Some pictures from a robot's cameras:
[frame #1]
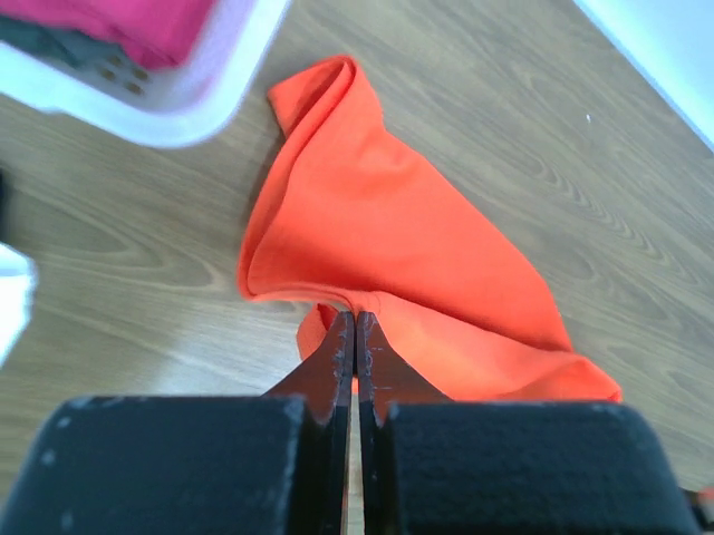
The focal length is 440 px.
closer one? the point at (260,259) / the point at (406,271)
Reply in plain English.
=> It looks like the point at (260,259) is nearer.
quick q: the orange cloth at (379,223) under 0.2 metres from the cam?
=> No
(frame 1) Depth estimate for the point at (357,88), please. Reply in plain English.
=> Around 0.322 metres.
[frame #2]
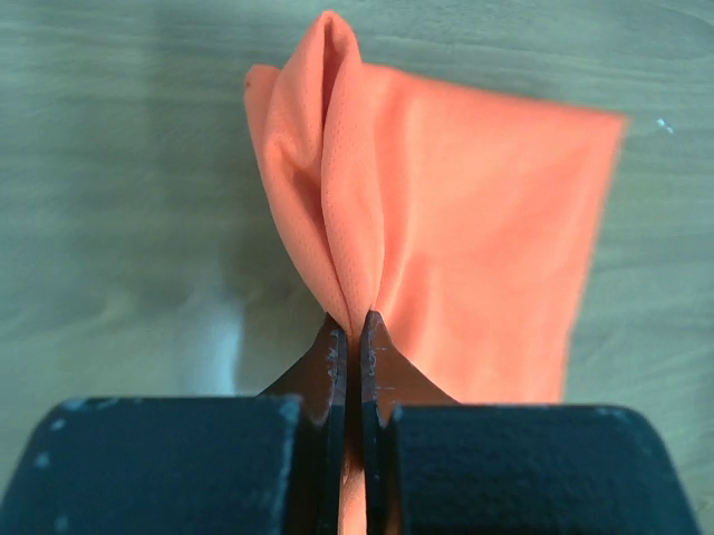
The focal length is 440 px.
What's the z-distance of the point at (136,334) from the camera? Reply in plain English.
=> About 0.207 metres.
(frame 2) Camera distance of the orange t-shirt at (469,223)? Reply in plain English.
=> It's 0.241 metres away.
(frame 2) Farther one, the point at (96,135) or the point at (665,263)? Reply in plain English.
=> The point at (665,263) is farther.
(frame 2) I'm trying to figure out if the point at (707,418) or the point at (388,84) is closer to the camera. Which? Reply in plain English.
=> It looks like the point at (388,84) is nearer.
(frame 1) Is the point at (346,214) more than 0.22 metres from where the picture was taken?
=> Yes
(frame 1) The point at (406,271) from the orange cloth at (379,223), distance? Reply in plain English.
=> 0.048 metres or so.
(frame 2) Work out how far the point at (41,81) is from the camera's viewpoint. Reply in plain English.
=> That's 0.177 metres.
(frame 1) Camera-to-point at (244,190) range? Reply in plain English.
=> That's 0.305 metres.
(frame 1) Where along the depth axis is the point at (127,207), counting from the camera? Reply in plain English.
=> That's 0.272 metres.
